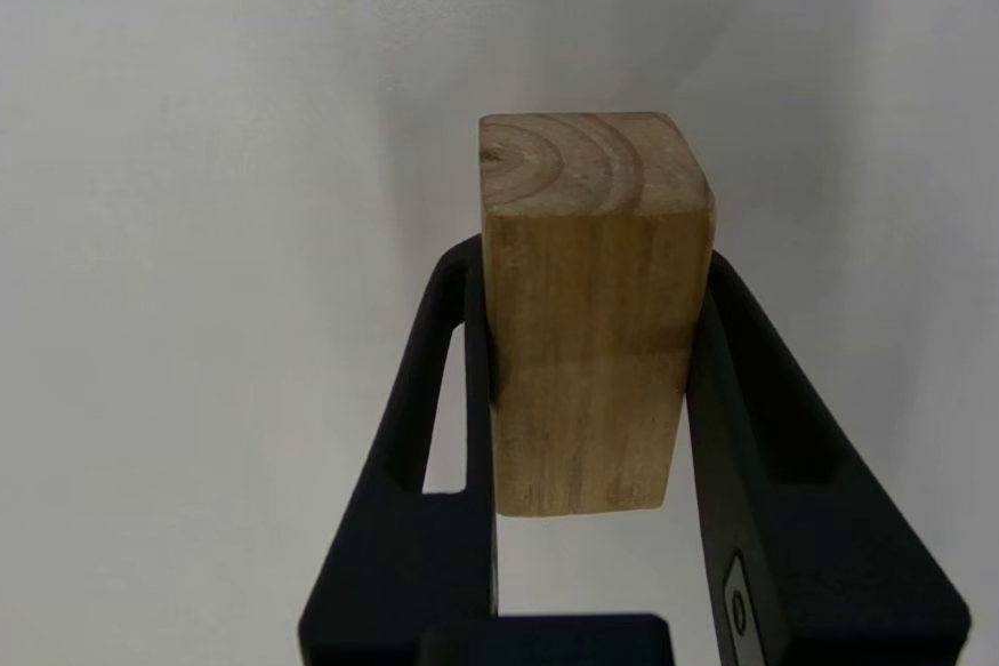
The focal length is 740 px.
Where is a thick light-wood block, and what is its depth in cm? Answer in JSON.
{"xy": [590, 329], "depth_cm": 10.1}
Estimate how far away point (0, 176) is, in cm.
14.9
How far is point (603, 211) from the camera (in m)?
0.092
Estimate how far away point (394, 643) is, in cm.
6.1
